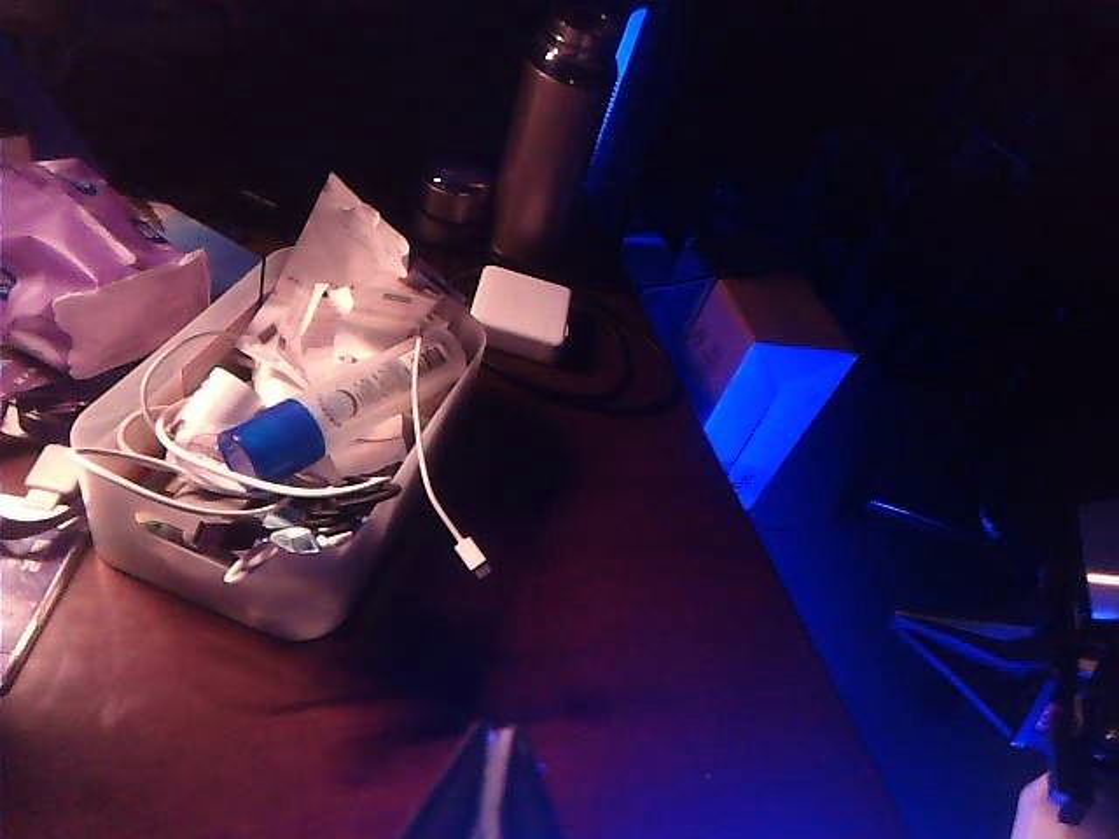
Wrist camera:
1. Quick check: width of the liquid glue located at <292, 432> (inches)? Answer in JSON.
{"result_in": 1.4}
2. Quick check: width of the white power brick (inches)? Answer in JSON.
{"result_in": 3.0}
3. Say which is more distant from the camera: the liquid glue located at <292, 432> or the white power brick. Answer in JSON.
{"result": "white power brick"}
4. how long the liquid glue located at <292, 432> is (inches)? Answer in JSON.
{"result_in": 6.1}
